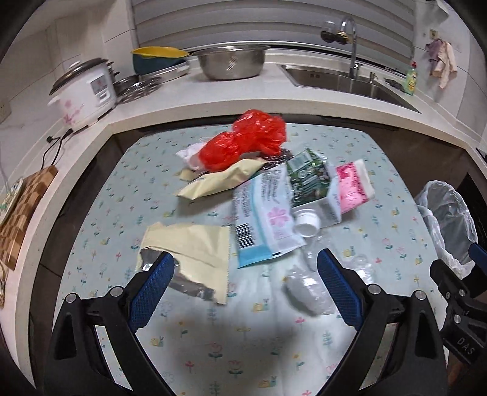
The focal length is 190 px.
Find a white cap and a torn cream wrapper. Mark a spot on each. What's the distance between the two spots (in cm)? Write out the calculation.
White cap: at (307, 224), depth ≈ 18.9 cm
Torn cream wrapper: at (195, 253), depth ≈ 19.6 cm
Offset across the image ≈ 12.6 cm
Depth offset = 19.6 − 18.9 = 0.7 cm
Straight-line distance = √(offset across the image² + depth offset²) = √(12.6² + 0.7²) = 12.6 cm
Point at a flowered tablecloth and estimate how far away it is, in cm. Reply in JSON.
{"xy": [128, 195], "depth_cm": 32.1}
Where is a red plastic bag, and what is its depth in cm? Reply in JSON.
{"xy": [247, 137], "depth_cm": 27.1}
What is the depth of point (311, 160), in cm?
25.1
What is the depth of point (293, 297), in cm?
18.9
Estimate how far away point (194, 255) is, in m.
0.19
